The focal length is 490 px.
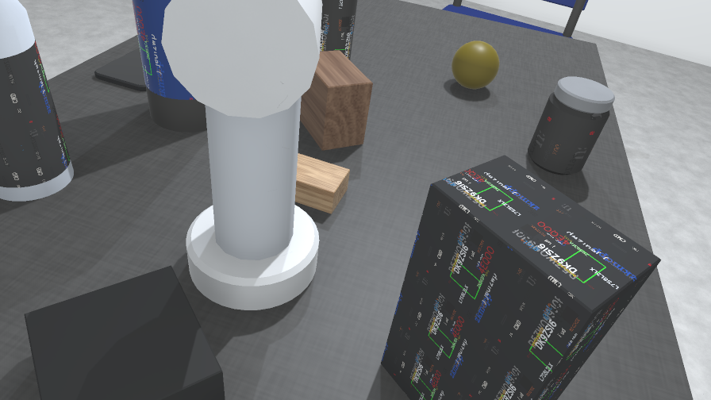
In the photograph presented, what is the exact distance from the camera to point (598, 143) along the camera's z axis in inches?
25.06

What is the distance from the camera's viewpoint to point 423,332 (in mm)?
289

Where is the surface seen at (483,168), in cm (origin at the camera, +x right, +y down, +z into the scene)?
(6.8, -1.7, 25.9)

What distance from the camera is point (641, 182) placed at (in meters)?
1.819

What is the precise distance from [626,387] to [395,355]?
176 millimetres

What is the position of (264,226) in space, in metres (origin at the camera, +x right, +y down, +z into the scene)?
(-0.063, 0.019, 0.340)

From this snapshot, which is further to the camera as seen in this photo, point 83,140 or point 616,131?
point 616,131

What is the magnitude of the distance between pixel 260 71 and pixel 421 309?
0.524 ft

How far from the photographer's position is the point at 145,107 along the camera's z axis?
567 mm

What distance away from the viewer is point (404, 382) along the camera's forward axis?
12.80 inches

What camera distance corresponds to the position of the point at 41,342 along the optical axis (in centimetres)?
27.7

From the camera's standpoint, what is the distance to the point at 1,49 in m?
0.351

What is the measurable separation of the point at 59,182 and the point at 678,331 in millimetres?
1436

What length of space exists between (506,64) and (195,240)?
628mm

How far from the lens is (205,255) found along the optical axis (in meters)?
0.356

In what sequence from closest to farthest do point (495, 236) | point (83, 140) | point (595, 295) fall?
point (595, 295) → point (495, 236) → point (83, 140)

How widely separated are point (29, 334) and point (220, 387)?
113mm

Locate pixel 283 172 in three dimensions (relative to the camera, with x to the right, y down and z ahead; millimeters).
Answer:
(-47, -18, 321)

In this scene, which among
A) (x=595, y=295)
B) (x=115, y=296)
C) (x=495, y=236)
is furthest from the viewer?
(x=115, y=296)

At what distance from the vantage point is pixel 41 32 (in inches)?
85.27

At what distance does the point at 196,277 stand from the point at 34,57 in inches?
8.42

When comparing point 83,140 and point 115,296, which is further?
point 83,140

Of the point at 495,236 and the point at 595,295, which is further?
the point at 495,236
